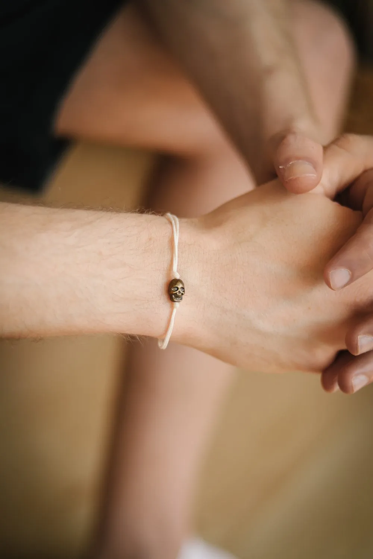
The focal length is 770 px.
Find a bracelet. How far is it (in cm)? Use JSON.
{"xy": [174, 283], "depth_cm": 36.8}
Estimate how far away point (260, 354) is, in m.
0.399
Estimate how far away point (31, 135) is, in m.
0.478
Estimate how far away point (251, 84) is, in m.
0.423
